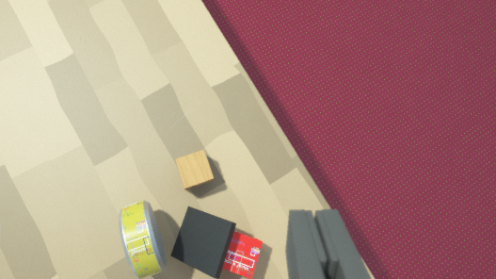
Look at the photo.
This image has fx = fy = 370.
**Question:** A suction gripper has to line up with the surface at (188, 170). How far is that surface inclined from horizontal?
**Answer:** 0 deg

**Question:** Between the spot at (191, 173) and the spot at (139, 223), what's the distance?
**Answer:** 92 millimetres

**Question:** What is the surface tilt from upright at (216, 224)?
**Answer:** 48 deg

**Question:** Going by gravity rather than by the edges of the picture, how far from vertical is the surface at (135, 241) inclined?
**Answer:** 89 deg

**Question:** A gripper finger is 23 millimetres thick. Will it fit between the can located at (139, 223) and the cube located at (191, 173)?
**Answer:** yep

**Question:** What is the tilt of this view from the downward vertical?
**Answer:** 13 deg

